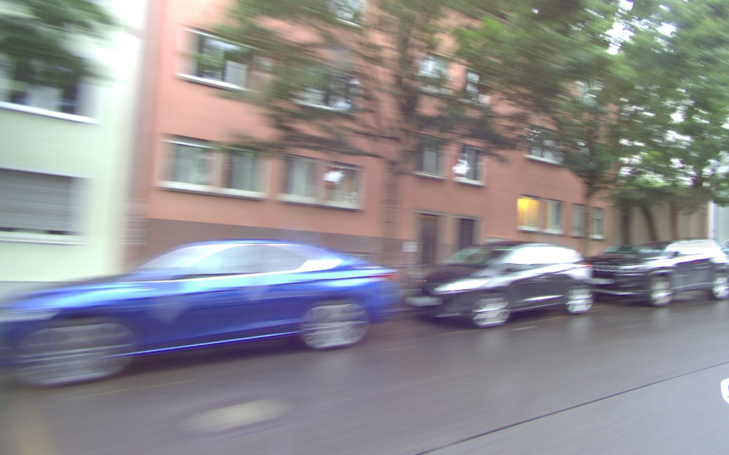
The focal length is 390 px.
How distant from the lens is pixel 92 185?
9.35 m

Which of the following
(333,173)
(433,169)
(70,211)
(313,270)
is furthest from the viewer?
(333,173)

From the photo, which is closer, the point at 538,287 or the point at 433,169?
the point at 538,287

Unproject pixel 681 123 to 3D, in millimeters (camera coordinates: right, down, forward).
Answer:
(10116, -3198, 12265)

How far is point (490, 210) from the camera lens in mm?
15060

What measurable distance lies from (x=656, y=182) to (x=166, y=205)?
2077 cm

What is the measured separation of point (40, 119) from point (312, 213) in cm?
685

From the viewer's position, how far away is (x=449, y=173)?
1421 cm

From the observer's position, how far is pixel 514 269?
6780mm

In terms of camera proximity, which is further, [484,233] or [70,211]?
[484,233]

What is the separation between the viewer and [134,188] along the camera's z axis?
9781 millimetres

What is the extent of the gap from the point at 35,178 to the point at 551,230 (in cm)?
1734

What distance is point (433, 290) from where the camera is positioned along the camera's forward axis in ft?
22.4

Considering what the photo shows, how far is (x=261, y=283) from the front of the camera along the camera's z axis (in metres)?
4.81

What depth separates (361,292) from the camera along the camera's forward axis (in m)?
5.41

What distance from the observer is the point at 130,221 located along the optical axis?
9723 millimetres

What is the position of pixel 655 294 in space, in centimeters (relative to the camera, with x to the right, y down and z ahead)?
(664, 147, 876)

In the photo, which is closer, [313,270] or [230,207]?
[313,270]

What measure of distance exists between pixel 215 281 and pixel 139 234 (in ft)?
21.9

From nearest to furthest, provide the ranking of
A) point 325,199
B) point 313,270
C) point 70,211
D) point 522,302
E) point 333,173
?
point 313,270
point 522,302
point 70,211
point 325,199
point 333,173

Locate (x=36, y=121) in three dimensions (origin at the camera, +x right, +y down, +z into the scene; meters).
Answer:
(-7.49, -2.34, 8.87)

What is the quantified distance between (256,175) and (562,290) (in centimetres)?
869

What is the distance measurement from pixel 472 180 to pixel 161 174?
10623mm
